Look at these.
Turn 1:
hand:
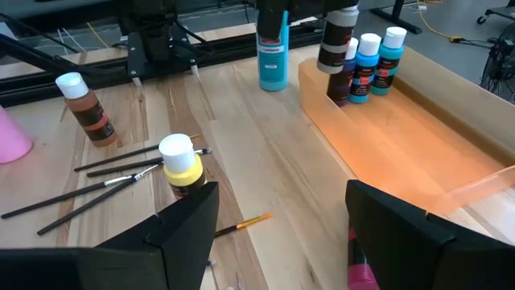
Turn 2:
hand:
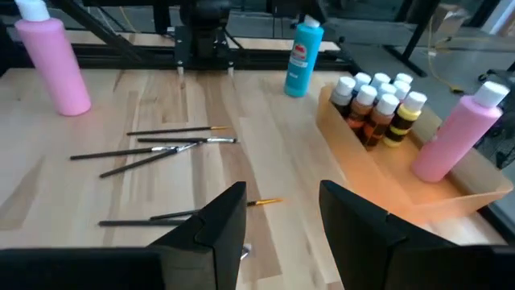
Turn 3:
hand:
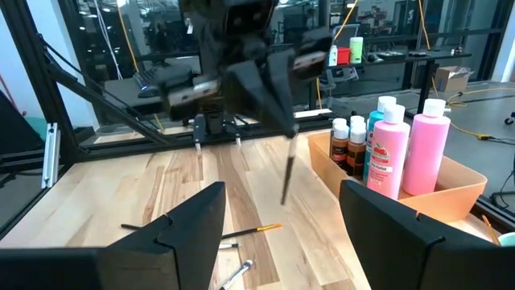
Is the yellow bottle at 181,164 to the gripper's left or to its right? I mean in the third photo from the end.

left

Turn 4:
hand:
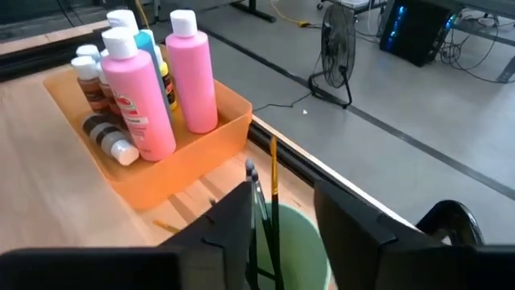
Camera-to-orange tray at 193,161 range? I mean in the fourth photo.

301mm

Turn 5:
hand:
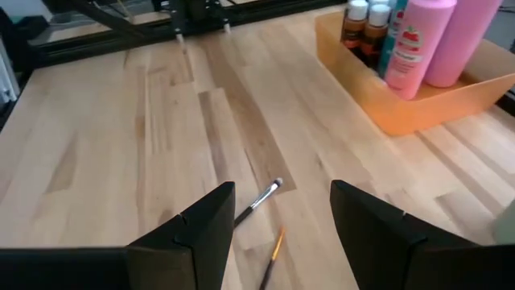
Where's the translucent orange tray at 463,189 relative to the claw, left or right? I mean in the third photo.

right

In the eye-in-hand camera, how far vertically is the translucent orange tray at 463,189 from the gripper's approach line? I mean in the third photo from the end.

down: 127mm

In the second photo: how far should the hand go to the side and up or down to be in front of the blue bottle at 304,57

right: 67mm and up: 37mm

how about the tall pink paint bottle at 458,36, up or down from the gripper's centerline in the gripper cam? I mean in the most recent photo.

up

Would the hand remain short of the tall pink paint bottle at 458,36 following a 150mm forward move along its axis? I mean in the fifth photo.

yes

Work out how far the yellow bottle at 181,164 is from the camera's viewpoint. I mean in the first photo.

219mm

